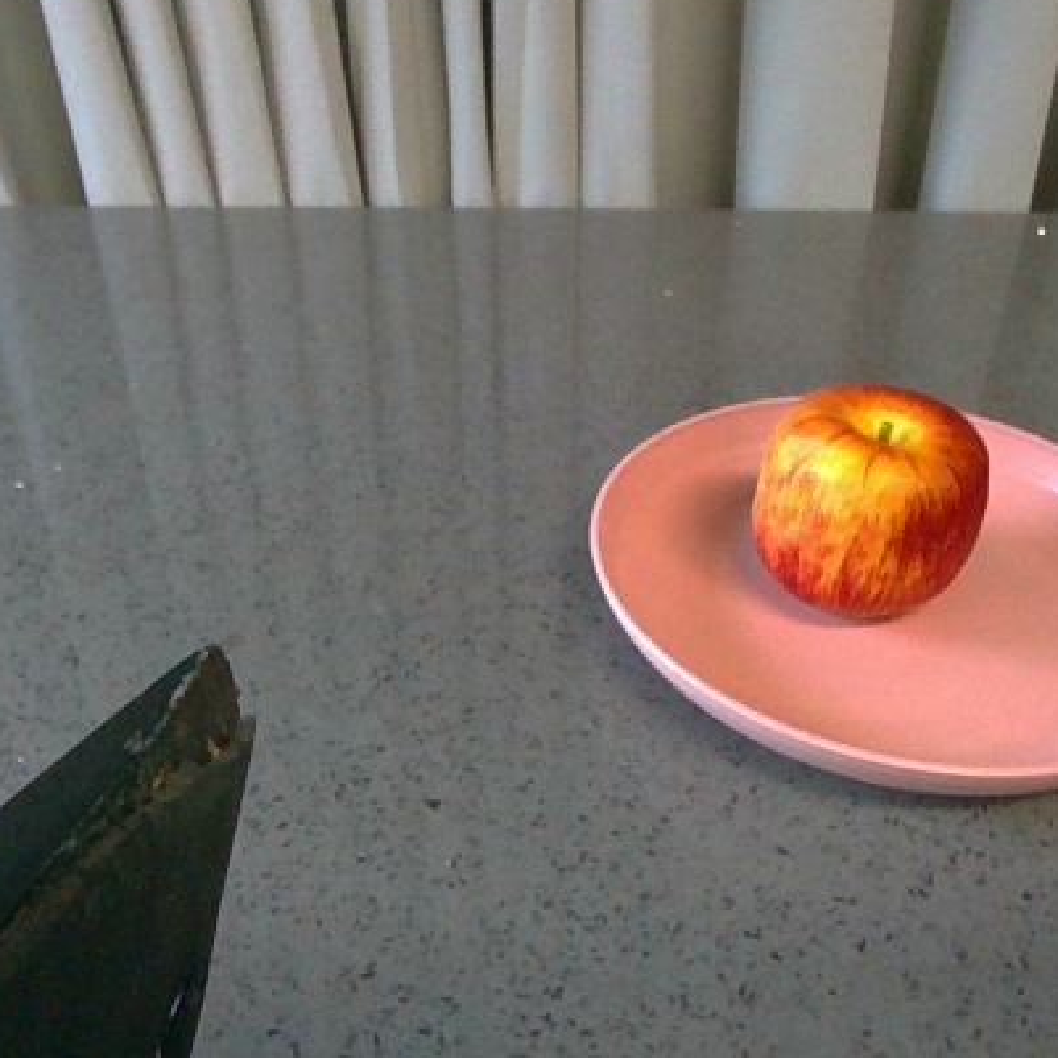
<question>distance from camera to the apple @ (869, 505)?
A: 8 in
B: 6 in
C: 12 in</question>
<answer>C</answer>
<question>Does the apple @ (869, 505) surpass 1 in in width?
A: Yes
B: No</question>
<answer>A</answer>
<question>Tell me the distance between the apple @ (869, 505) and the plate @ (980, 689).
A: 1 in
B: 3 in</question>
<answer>B</answer>
